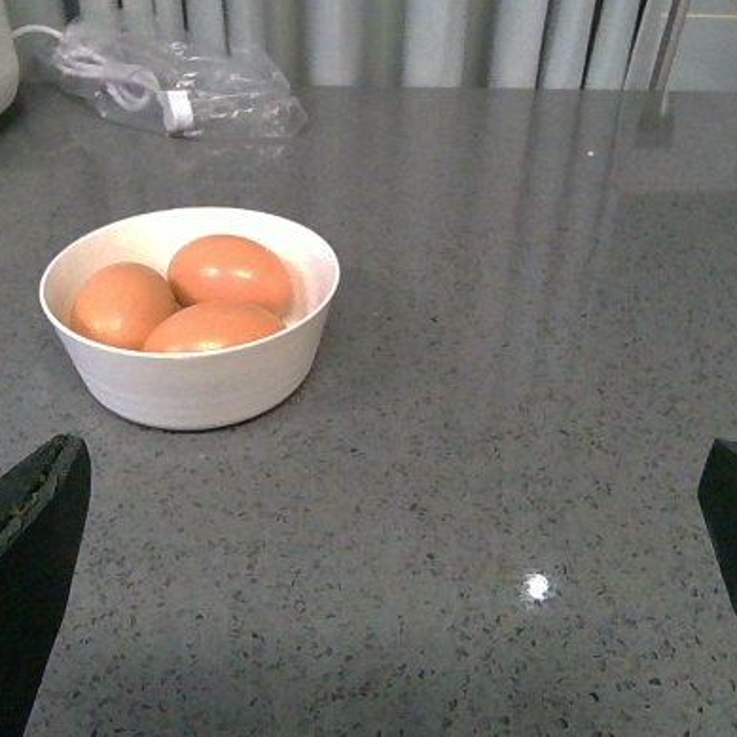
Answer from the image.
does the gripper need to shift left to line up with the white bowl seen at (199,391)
yes
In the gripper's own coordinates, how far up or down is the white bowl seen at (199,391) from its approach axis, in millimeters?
For the arm to point straight at the white bowl seen at (199,391), its up/down shift in gripper coordinates is 96 millimeters down.
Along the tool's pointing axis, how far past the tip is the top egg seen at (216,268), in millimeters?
Along the tool axis, the top egg seen at (216,268) sits beyond the tool tip by 212 millimeters.
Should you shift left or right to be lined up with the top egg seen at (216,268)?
Aligning the TCP with the top egg seen at (216,268) requires a shift to the left.
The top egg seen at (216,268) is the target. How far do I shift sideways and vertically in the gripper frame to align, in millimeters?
The in-plane displacement from the gripper axis to the top egg seen at (216,268) amounts to 54 millimeters left and 85 millimeters down.
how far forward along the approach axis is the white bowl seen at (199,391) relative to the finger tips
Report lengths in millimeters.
The approach depth from the fingertips to the white bowl seen at (199,391) is about 140 millimeters.
